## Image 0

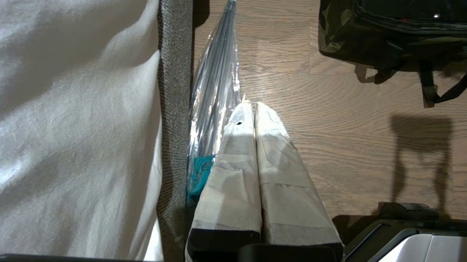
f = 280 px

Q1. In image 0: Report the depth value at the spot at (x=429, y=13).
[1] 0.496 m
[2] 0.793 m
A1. [1]

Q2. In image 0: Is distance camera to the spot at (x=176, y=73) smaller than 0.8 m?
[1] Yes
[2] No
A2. [1]

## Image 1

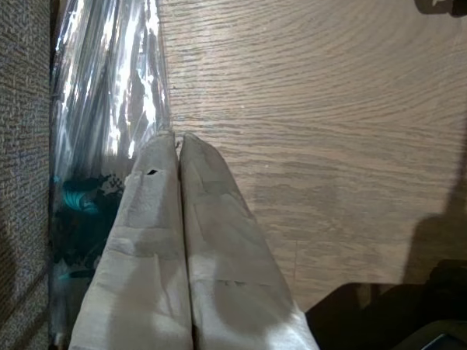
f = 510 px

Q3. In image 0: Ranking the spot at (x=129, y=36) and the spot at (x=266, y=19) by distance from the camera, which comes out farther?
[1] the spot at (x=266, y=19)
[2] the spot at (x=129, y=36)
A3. [1]

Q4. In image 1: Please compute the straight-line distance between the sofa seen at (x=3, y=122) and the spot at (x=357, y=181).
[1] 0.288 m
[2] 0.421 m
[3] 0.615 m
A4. [2]

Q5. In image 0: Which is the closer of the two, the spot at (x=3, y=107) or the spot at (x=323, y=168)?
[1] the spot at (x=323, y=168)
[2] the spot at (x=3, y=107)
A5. [2]

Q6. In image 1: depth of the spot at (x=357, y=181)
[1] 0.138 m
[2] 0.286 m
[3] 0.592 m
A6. [3]

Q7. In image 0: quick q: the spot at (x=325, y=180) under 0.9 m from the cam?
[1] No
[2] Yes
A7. [2]

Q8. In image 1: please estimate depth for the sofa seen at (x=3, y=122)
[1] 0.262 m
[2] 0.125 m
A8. [1]

